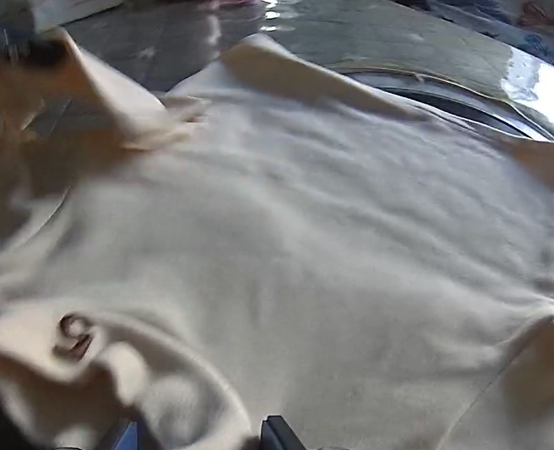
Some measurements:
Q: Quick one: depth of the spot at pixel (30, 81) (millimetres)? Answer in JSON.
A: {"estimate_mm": 252}
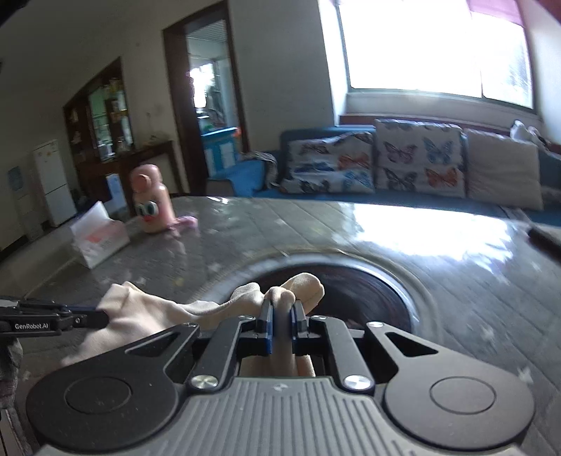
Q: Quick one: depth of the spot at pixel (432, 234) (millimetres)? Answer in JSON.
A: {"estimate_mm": 398}
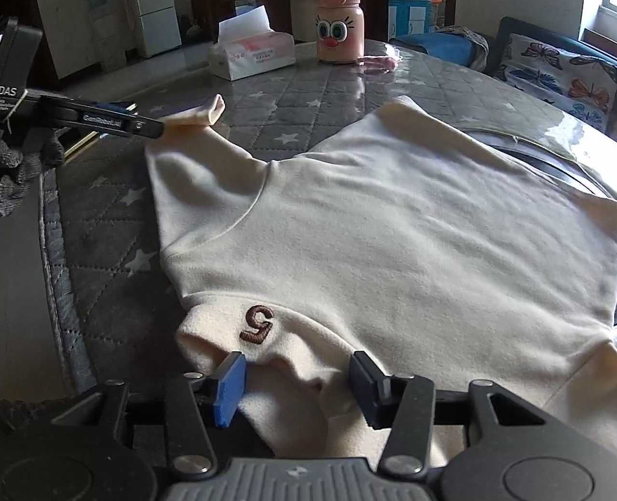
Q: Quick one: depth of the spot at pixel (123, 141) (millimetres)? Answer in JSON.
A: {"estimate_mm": 379}
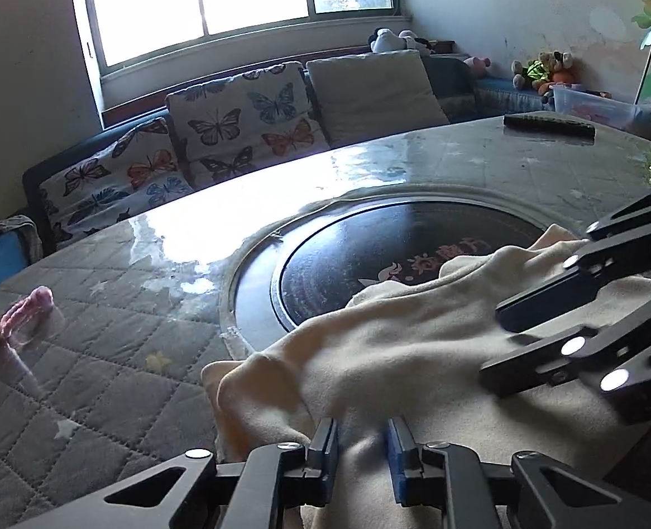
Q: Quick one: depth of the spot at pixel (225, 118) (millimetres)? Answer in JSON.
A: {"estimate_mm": 1641}
